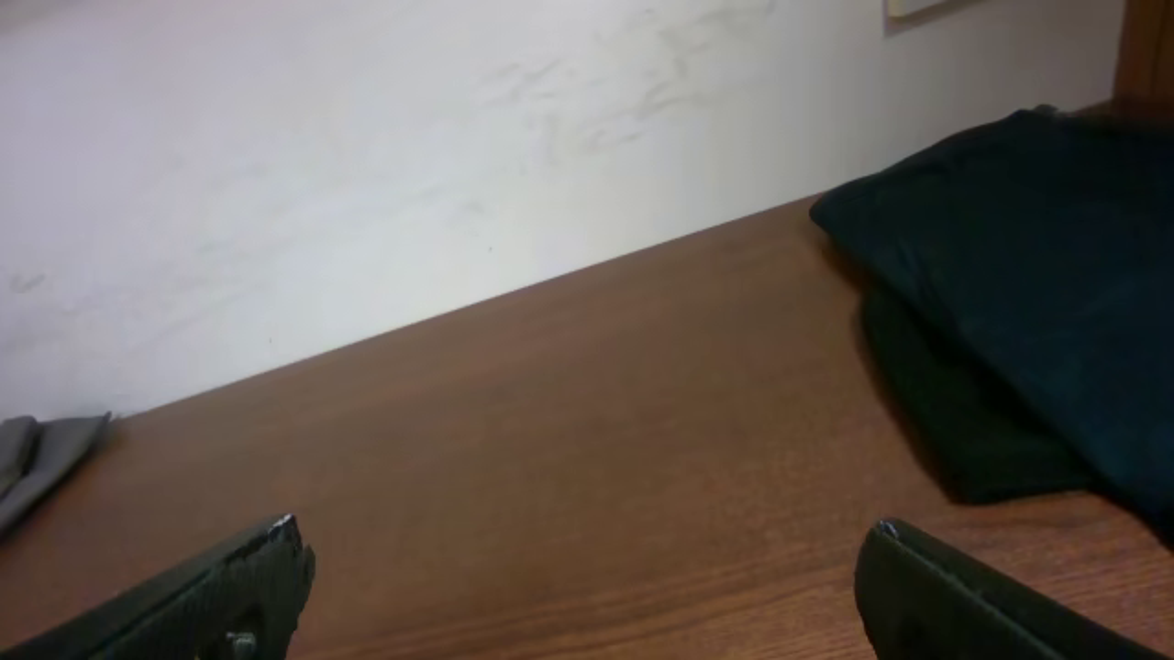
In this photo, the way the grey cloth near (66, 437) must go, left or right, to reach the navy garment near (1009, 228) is right.
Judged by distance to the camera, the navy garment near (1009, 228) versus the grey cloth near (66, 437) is closer.
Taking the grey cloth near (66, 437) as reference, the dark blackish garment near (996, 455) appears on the right side in the photo.
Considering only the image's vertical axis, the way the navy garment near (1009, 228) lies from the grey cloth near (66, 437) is up.
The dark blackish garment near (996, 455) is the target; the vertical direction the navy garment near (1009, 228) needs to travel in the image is down.
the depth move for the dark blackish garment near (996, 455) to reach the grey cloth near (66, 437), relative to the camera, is farther
